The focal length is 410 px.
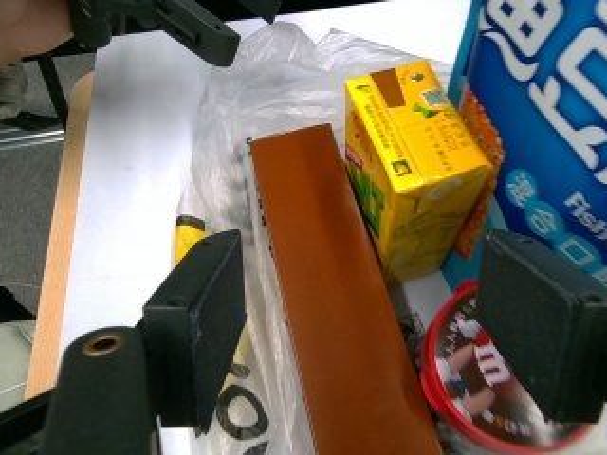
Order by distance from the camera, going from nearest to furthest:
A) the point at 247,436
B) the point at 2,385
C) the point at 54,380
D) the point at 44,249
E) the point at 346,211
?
the point at 247,436, the point at 346,211, the point at 54,380, the point at 2,385, the point at 44,249

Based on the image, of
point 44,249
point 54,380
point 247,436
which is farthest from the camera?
point 44,249

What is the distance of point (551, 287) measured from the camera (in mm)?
70

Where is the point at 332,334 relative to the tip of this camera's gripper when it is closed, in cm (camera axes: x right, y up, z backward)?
(-0.2, -4.0, -6.9)

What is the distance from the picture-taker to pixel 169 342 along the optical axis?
0.07m

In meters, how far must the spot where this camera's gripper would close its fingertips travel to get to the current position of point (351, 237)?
0.09

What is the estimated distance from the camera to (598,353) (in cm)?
6.6

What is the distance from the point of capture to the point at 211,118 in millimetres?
256

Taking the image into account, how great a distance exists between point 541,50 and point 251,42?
21.0 cm

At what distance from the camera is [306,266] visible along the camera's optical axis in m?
0.20

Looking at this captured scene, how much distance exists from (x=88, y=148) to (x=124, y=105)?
4.7cm

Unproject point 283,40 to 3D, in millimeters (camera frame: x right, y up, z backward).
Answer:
(-14, 133, -293)

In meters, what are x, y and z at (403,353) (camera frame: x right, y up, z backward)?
(0.043, -0.054, -0.174)

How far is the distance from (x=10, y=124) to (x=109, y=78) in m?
1.13

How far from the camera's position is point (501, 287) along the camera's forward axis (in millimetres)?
85

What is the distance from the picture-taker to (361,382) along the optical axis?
17.0 cm

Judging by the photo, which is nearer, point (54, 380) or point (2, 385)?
point (54, 380)

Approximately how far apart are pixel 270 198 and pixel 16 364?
24.8 cm

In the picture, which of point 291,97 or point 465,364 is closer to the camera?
point 465,364

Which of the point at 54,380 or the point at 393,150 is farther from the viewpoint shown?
the point at 54,380

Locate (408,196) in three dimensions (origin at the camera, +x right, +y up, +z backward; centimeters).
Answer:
(4.1, 1.2, -15.9)

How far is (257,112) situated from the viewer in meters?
0.26

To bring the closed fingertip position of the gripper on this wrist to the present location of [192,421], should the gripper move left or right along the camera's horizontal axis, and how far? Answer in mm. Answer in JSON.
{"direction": "left", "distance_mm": 33}

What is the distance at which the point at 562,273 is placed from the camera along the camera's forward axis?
73mm

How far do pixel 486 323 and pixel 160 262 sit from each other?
0.725 ft

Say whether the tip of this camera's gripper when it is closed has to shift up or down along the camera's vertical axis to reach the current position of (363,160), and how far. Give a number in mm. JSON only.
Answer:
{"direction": "up", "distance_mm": 39}

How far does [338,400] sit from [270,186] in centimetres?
11.2
